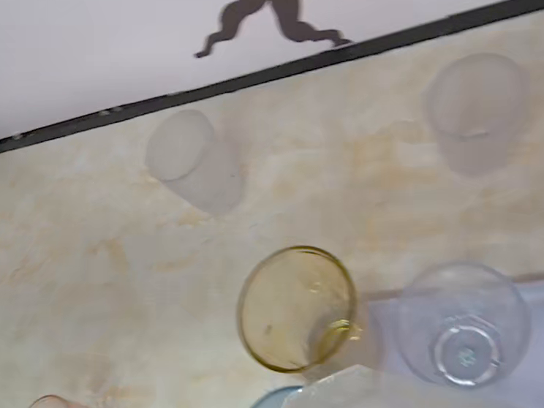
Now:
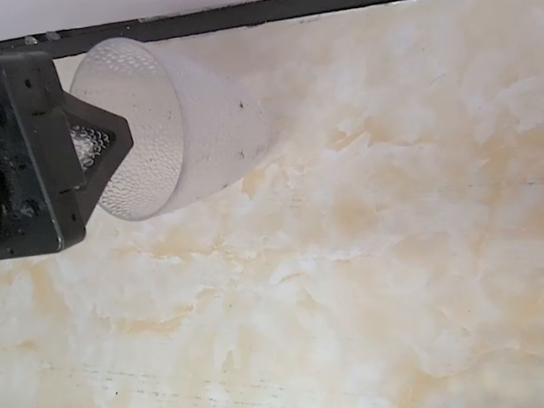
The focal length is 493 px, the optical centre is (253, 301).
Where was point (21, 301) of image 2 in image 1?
[102, 262]
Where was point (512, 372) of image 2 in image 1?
[360, 257]
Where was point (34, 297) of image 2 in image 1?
[109, 259]
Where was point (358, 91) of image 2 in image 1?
[288, 122]
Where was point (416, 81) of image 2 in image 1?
[317, 114]
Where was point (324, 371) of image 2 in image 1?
hidden
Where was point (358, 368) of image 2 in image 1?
hidden
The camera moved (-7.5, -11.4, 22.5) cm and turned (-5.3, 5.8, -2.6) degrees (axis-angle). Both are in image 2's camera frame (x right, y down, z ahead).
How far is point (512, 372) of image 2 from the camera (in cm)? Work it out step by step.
In image 1: (360, 257)
Lens distortion: small
Corrected for the turn = (360, 257) rotated by (5.3, -5.8, 2.6) degrees = (313, 215)
Shift in x = 313 - 512 = -199 px
Pixels from centre = 313 - 253 = 60 px
Depth = (focal length * move right - pixels from centre * move ahead) / shift = (493 * (-7.5) - 60 * 22.5) / (-199) = (-3697.5 - 1350) / (-199) = -5047.5 / (-199) = 25.4 cm
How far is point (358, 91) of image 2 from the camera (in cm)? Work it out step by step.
In image 1: (288, 122)
Lens distortion: small, but non-square pixels can throw off triangulation
Estimated depth ~ 32.0 cm
